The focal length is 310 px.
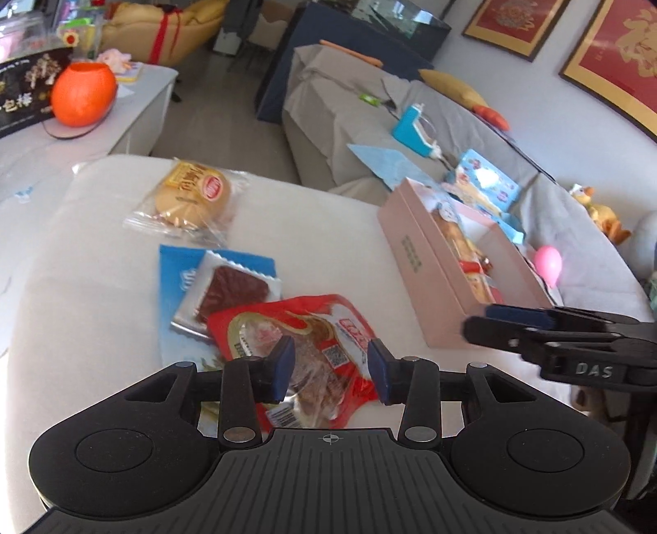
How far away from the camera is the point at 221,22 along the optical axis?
1.29 meters

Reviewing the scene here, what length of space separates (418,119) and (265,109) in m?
1.21

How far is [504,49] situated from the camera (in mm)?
1253

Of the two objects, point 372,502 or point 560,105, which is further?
point 560,105

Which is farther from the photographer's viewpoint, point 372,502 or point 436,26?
point 436,26

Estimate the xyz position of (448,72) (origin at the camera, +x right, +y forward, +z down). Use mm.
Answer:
(814, 1666, -1355)

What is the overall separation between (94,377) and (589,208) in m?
1.34

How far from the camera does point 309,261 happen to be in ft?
0.90

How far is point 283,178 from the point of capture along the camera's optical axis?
1.42 m

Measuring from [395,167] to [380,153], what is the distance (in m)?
0.09

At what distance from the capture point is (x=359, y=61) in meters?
1.53

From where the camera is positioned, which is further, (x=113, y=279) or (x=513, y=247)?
(x=513, y=247)

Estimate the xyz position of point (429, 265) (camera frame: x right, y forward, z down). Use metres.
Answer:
(0.097, 0.287, -0.006)

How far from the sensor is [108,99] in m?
0.42

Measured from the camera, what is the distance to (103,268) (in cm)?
17.2

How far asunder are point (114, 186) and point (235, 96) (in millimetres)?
2271

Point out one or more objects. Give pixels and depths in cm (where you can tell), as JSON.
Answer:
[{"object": "silver jerky packet", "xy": [230, 291], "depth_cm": 19.2}, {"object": "blue packet", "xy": [180, 279], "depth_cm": 18.5}, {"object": "bagged bun", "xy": [193, 197], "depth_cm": 21.2}, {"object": "red meat snack packet", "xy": [303, 353]}, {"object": "grey sofa", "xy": [370, 123], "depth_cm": 110.3}]

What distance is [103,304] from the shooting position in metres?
0.16
